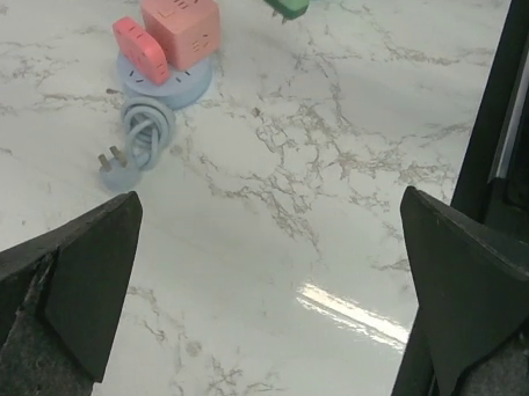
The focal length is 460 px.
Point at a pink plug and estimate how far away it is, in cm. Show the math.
Position in the image: (140, 48)
Opposite edges: (115, 24), (168, 77)
Apparent size = √((168 - 115)² + (77 - 24)²) = 75 px
Physical size ≈ 7.2 cm
Distance = focal length × physical size / apparent size = 460 × 7.2 / 75 = 44.2 cm
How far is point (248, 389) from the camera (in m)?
0.379
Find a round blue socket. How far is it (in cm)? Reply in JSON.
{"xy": [183, 86], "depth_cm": 48.2}
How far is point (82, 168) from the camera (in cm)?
46.3
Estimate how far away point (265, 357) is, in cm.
39.2
